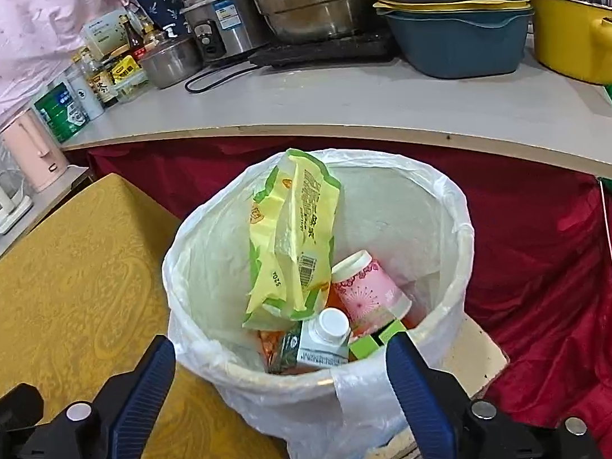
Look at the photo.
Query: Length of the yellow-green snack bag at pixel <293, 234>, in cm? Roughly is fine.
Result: 16
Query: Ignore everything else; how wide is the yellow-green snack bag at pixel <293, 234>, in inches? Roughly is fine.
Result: 3
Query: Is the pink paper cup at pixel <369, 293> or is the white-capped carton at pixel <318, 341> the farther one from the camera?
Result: pink paper cup
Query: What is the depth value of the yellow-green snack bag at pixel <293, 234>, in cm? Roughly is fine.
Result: 28
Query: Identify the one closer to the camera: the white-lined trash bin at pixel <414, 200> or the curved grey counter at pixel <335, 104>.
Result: white-lined trash bin
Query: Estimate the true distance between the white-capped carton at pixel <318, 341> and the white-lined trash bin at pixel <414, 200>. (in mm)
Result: 155
